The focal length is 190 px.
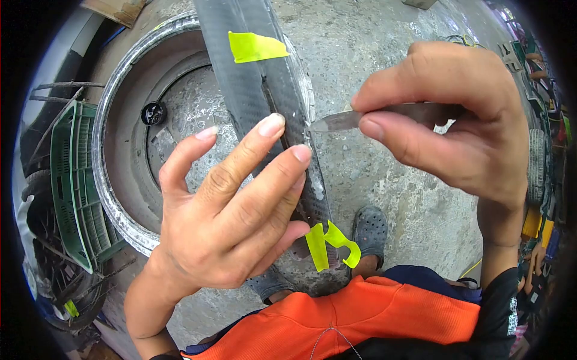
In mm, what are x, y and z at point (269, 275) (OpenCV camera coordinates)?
(-75, 252, 492)

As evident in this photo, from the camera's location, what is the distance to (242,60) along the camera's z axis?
77 mm

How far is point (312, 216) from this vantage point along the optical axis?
15.6 centimetres

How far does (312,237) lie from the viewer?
17.5cm

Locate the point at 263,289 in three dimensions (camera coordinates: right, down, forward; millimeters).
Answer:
(-93, 295, 476)

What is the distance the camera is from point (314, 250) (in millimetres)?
195

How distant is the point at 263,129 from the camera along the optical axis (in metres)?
0.100

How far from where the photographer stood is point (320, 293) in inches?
22.25

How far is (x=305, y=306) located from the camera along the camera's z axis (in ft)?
1.058

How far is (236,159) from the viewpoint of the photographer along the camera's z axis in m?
0.100

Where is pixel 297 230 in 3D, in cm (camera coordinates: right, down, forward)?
(0.1, 3.4, 14.8)

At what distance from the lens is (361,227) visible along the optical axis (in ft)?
1.598
